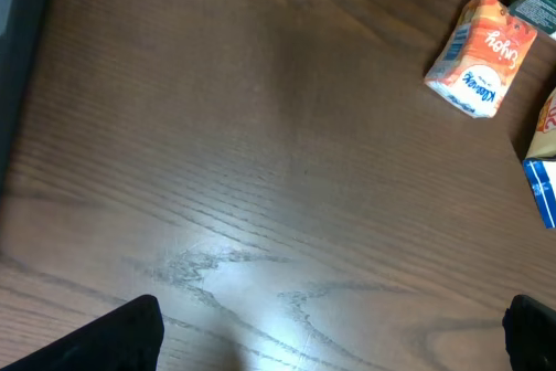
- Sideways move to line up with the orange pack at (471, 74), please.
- Right: 9.8cm
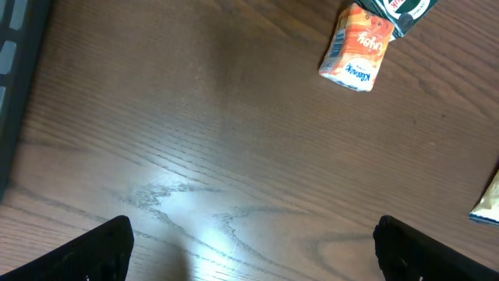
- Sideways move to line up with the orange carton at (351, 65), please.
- Right: 10.0cm
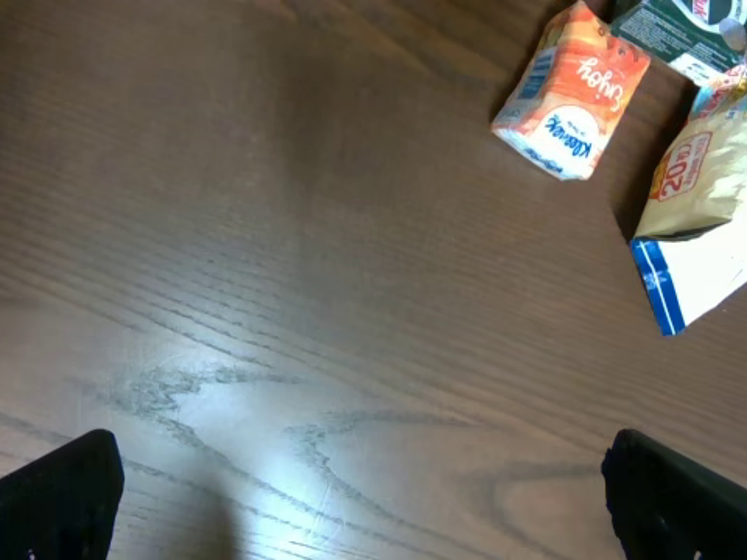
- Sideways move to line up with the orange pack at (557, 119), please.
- Right: 9.8cm
